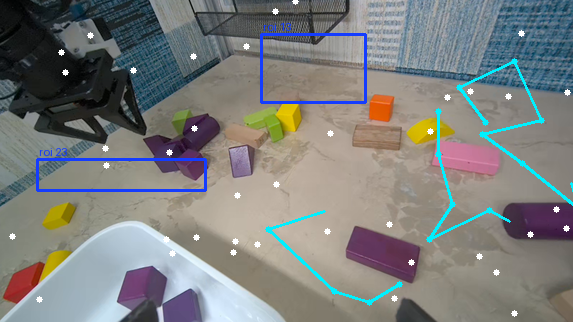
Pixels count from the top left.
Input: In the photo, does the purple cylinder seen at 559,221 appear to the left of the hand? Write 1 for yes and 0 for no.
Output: 0
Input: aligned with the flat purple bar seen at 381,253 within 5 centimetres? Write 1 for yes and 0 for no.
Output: 0
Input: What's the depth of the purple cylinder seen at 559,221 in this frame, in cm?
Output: 19.8
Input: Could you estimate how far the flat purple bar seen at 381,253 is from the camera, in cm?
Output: 22.3
